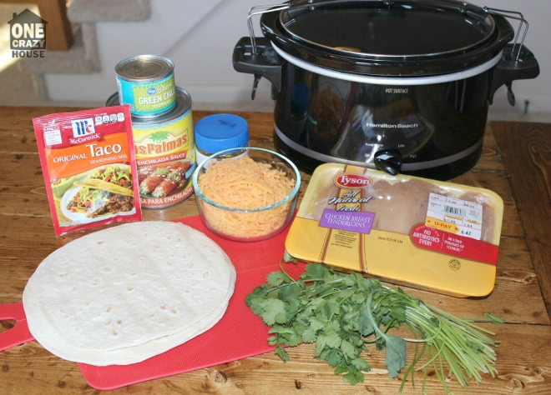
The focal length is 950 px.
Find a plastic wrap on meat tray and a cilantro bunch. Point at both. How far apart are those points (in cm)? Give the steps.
Plastic wrap on meat tray: pixel (401, 228), depth: about 100.0 cm
Cilantro bunch: pixel (368, 323), depth: about 89.2 cm
Difference in the image plane: about 9.7 cm
Depth difference = 100.0 - 89.2 = 10.8 cm
Straight-line distance = sqrt(difference in the image plane^2 + depth difference^2) = sqrt(9.7^2 + 10.8^2) = 14.5 cm
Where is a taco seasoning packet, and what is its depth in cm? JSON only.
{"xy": [89, 167], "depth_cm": 100.9}
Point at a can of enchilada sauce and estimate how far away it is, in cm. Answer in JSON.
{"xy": [164, 153], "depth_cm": 103.4}
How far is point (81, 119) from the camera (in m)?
0.981
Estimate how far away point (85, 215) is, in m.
1.033
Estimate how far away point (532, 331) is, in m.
0.942
